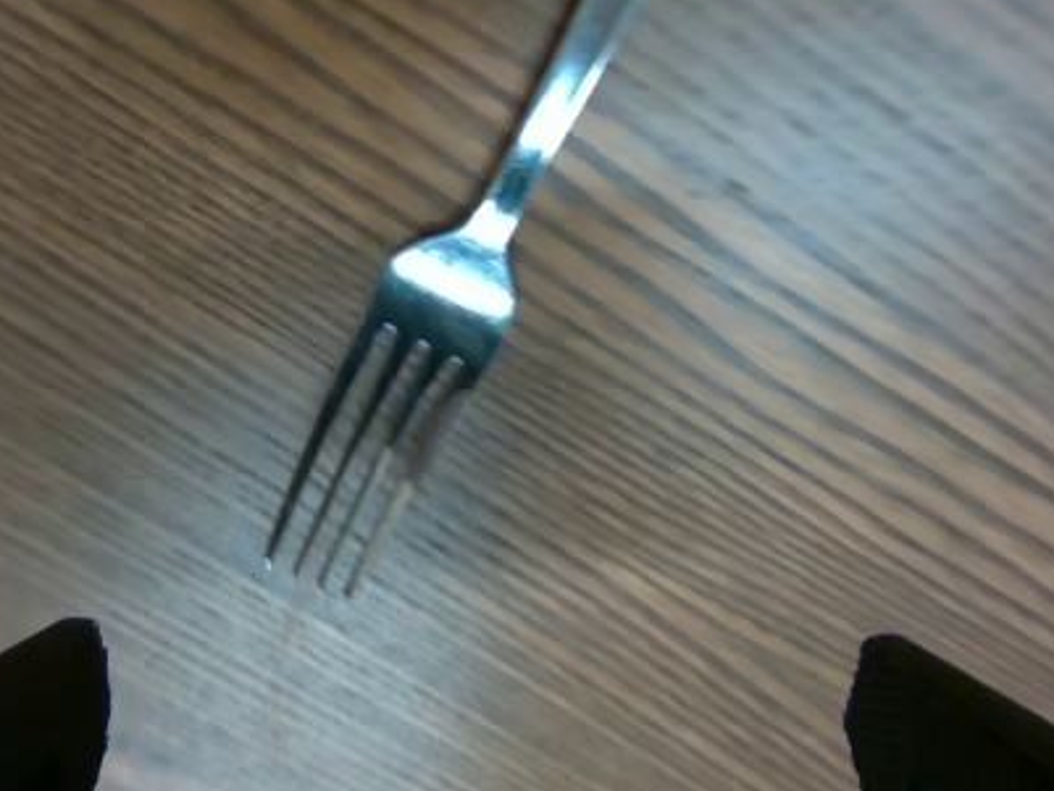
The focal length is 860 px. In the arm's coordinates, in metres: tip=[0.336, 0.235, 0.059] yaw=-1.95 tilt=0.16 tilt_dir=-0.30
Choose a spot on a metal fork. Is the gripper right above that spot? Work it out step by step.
Metal fork: at (442, 306)
Spot straight below the gripper: (483, 435)
Offset right in the picture ≈ -0.008 m
Offset up in the picture ≈ 0.025 m
Picture right, in the arm's axes = (cos(yaw), sin(yaw)) = (cos(-1.95), sin(-1.95)) = (-0.370, -0.929)
Picture up, in the arm's axes = (-sin(yaw), cos(yaw)) = (0.929, -0.370)
Move = offset right × picture right + offset up × picture up = -0.008 × (-0.370, -0.929) + 0.025 × (0.929, -0.370) = (0.026, -0.002) m
Goal = tip + move = (0.336, 0.235) + (0.026, -0.002) = (0.362, 0.233) m
Length of the move = √(0.026² + (-0.002)²) = 0.026 m
Lined up (within 0.02 m)? 0.026 ≥ 0.02, so no
